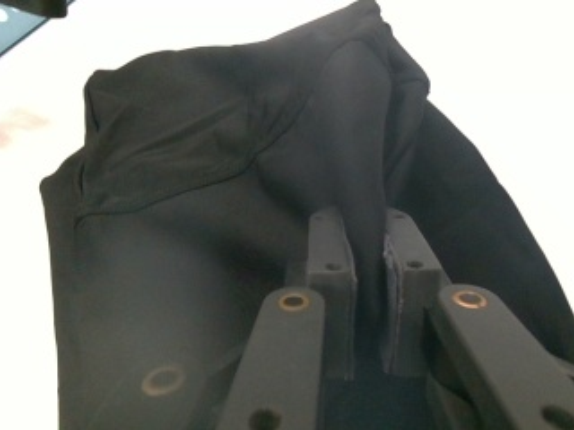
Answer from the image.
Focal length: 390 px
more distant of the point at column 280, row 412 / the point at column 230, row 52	the point at column 230, row 52
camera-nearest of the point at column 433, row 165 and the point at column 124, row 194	the point at column 433, row 165
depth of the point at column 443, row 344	64 mm
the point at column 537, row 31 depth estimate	186 mm
